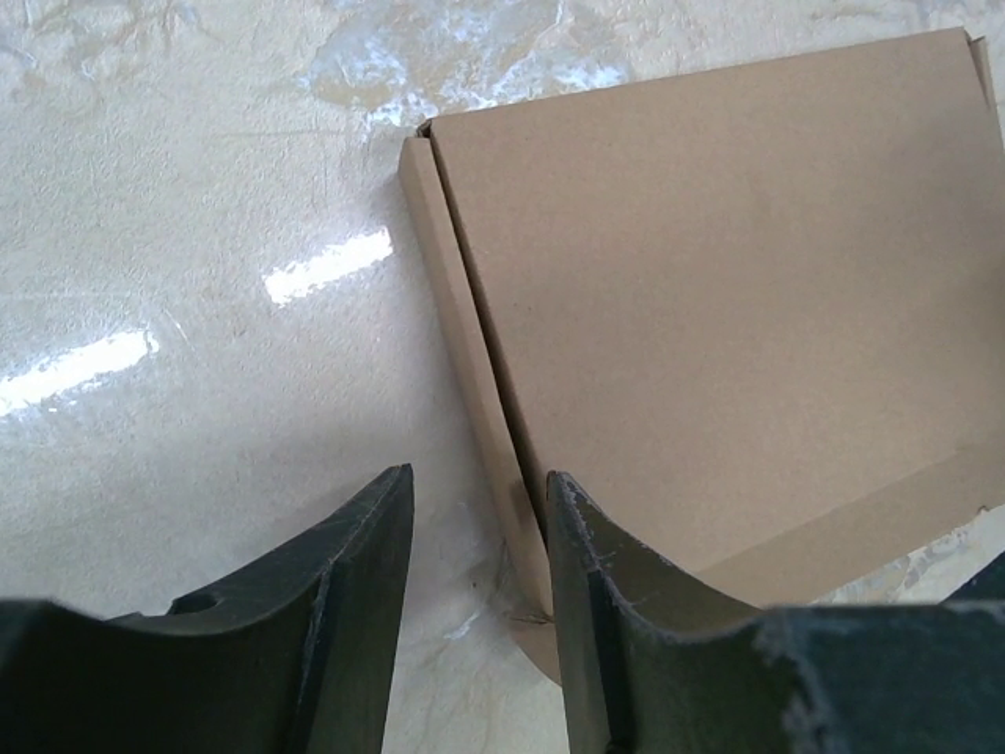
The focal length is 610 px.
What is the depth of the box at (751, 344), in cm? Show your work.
Physical span ≈ 15.5 cm
Opposite edges: (683, 77), (816, 594)
Span in pixels = √((816 − 683)² + (594 − 77)²) = 534 px
Distance from the camera = focal length × physical span / span in pixels = 610 × 15.5 / 534 = 17.7 cm
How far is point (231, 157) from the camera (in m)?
0.163
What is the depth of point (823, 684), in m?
0.031
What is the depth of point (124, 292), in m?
0.155
